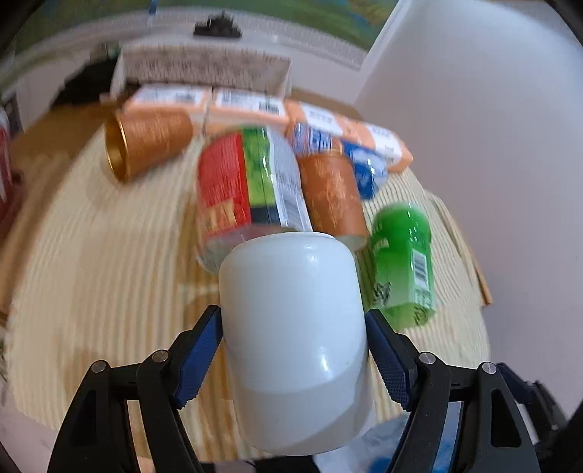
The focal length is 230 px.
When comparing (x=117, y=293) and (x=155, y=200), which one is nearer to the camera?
(x=117, y=293)

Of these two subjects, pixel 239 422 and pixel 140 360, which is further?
pixel 140 360

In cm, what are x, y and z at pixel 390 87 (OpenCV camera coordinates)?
(62.3, -95.8, 116.8)

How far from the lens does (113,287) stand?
5.53 inches

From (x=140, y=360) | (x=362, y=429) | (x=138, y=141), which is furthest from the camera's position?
(x=138, y=141)

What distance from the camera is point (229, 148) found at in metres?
0.156

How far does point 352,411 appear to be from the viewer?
7.9 cm

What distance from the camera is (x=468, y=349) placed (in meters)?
0.214

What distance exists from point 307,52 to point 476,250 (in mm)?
1511

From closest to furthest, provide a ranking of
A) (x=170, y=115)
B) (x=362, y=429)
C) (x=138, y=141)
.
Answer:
(x=362, y=429), (x=138, y=141), (x=170, y=115)

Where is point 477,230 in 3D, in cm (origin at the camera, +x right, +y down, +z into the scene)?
(71.6, -3.3, 69.6)

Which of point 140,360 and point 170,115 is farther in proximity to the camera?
point 170,115

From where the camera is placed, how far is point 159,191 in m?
0.206

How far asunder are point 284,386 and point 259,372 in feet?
0.039

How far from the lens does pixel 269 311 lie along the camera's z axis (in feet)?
0.284

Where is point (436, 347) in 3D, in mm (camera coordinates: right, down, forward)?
(164, 125, 207)

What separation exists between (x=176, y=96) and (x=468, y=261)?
548 millimetres

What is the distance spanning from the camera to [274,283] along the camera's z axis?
0.290ft

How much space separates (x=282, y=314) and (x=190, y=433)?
120 mm

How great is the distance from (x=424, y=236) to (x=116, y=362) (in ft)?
0.944

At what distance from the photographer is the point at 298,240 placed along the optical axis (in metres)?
0.097

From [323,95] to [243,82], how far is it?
948 millimetres

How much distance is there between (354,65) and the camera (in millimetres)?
1300
